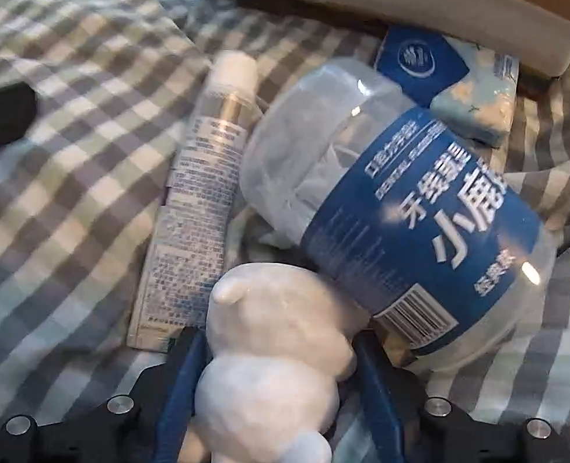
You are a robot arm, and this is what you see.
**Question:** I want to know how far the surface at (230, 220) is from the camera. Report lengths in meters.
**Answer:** 0.138

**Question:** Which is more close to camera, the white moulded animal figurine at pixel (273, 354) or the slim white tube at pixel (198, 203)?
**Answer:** white moulded animal figurine

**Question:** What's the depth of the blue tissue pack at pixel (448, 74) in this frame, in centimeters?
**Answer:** 15.5

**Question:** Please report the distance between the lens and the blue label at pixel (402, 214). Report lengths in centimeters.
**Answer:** 8.9

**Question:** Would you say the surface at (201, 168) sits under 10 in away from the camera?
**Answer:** Yes

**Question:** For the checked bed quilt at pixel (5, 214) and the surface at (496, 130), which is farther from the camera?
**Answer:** surface at (496, 130)

